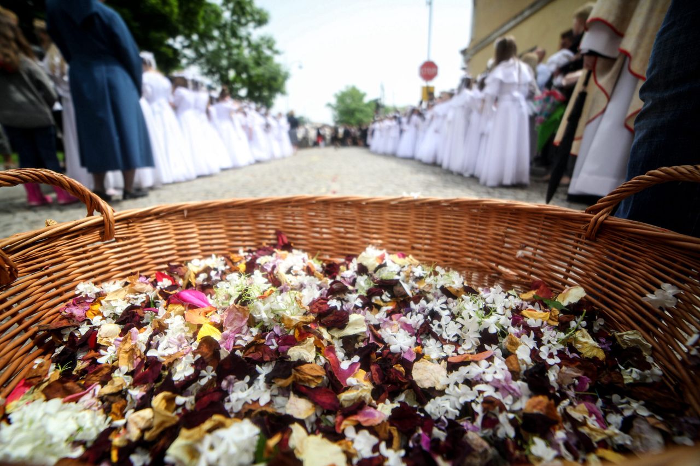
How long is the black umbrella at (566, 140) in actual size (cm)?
84.5 centimeters

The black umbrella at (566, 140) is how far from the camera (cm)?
234.8 centimeters

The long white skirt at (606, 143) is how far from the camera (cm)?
241.8 centimeters

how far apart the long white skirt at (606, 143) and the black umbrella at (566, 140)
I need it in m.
0.296 meters

